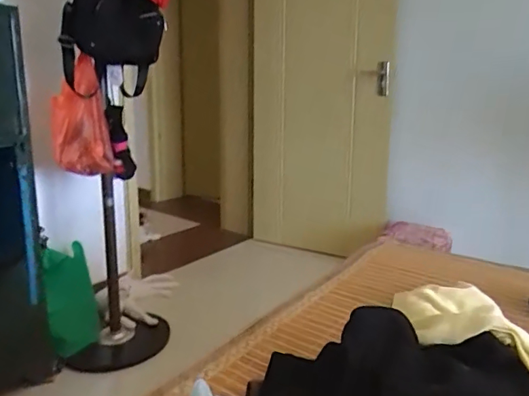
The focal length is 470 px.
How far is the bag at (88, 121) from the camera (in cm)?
139.5
